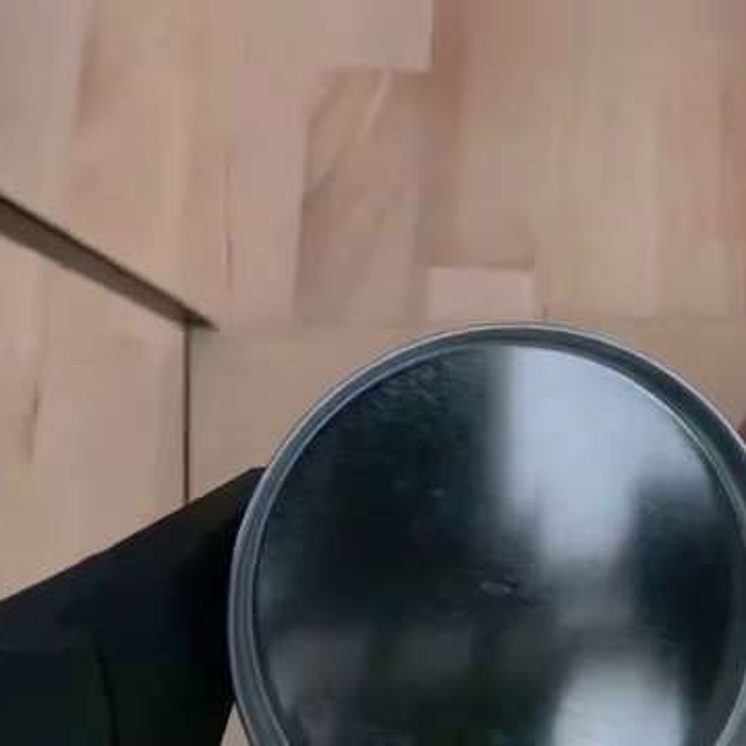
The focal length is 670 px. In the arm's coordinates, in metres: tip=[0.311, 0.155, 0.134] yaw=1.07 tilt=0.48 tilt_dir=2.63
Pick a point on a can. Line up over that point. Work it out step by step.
Can: pixel (512, 543)
Going straight down, the gripper lands at: (494, 491)
Offset right in the picture ≈ -0.001 m
Offset up in the picture ≈ -0.005 m
Picture right, in the arm's axes = (cos(yaw), sin(yaw)) = (cos(1.07), sin(1.07)) = (0.480, 0.877)
Picture up, in the arm's axes = (-sin(yaw), cos(yaw)) = (-0.877, 0.480)
Move = offset right · picture right + offset up · picture up = -0.001 · (0.480, 0.877) + (-0.005) · (-0.877, 0.480) = (0.004, -0.003) m
New position = tip + move = (0.311, 0.155) + (0.004, -0.003) = (0.315, 0.152) m
Length of the move = √(0.004² + (-0.003)²) = 0.005 m
Lined up before the move (within 0.02 m)? 0.005 < 0.02, so yes
